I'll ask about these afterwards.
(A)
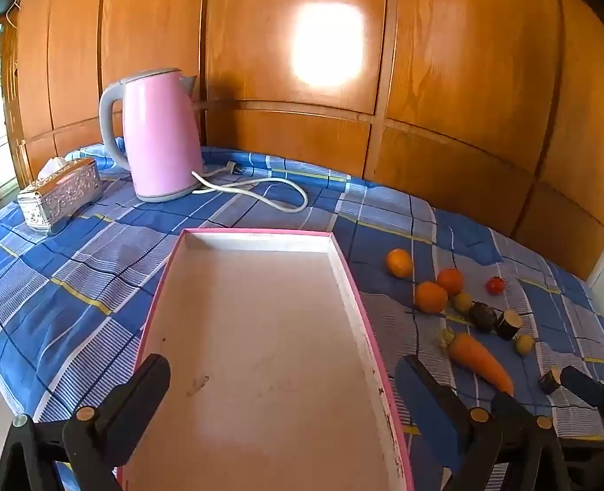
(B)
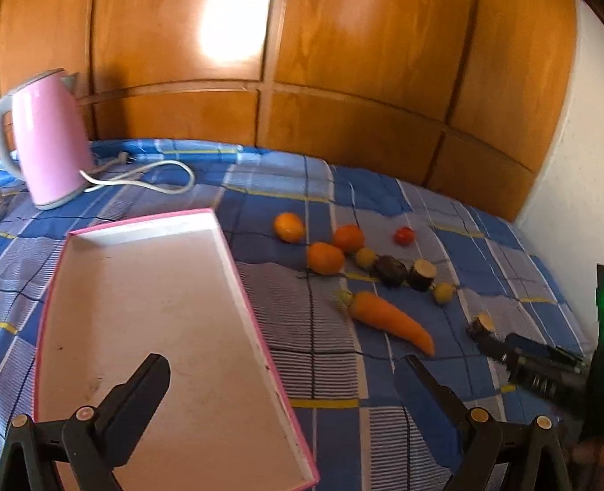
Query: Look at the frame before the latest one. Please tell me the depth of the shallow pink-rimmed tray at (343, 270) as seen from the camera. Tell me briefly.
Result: About 0.288 meters from the camera.
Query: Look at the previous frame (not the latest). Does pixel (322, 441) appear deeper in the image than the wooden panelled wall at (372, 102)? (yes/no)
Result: no
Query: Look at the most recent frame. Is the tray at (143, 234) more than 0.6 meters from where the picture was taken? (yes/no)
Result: no
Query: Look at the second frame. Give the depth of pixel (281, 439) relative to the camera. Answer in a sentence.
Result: The depth is 0.152 meters.
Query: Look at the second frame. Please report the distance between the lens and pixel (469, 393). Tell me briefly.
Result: Maybe 0.202 meters.
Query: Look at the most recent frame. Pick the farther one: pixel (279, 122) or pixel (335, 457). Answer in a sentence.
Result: I think pixel (279, 122).
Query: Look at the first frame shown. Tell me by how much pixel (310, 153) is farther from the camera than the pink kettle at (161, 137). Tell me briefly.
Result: Roughly 0.166 meters farther from the camera.
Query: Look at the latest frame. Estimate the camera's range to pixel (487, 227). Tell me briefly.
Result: Somewhere near 0.504 meters.
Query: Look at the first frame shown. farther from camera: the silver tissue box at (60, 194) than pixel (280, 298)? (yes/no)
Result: yes
